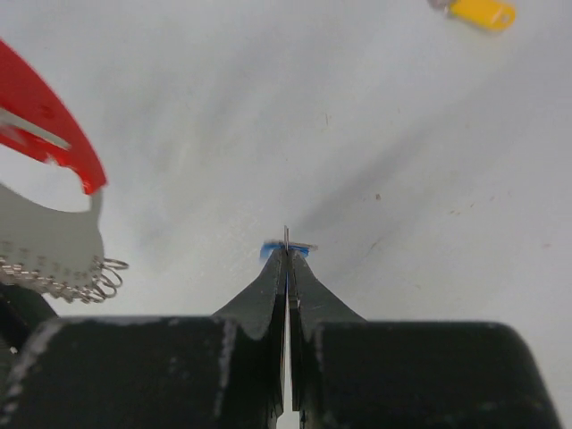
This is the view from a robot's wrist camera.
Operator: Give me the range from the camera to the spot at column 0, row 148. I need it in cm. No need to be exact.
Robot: about 27 centimetres
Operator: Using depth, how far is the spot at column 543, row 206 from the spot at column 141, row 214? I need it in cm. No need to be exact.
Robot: about 31 centimetres
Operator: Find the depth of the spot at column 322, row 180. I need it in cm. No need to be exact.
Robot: about 26 centimetres
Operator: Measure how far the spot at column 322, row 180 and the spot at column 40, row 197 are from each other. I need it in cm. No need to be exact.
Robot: about 22 centimetres
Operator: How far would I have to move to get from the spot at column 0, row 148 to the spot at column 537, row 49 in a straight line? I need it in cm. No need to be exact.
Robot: about 42 centimetres
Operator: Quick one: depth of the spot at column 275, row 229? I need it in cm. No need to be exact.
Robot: about 26 centimetres
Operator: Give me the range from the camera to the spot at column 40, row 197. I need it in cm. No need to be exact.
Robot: about 26 centimetres
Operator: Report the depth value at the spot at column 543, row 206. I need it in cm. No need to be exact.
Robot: about 26 centimetres
